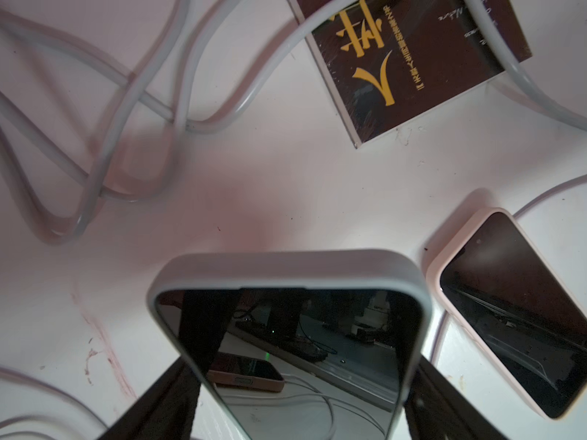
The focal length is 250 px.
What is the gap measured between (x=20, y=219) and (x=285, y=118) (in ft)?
0.574

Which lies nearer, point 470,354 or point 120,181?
point 120,181

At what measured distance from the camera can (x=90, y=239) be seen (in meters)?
0.159

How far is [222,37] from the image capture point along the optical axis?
0.166m

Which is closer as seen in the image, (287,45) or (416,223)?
(287,45)

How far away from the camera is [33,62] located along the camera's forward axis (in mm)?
156

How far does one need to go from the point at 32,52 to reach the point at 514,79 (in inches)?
12.54

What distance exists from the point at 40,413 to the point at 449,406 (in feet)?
0.745

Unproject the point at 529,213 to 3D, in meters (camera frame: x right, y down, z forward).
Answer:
(0.185, -0.005, 0.188)

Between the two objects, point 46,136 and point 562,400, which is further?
point 562,400

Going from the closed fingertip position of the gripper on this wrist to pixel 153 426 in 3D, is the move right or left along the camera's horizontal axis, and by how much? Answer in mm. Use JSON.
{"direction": "left", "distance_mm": 39}

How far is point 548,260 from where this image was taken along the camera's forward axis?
0.620 feet

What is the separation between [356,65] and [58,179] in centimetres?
20.1

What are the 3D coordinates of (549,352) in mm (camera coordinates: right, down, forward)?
(187, 90, 175)

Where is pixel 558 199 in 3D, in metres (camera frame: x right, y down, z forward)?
(0.211, -0.015, 0.190)

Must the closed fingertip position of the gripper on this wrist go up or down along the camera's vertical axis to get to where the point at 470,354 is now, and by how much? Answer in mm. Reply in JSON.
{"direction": "down", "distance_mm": 45}

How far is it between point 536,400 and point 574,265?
0.103m

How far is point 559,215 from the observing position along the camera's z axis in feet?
0.623

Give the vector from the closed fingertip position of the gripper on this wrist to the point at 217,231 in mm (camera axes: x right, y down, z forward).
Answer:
(-53, -43, 70)

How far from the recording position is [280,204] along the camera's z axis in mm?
170

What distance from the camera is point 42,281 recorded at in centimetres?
15.7

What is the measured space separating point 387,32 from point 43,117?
22.5cm

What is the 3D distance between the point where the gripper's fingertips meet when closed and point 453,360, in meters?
0.152

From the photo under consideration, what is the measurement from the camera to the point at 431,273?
16.8 centimetres

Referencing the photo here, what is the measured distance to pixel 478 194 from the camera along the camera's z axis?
184 millimetres
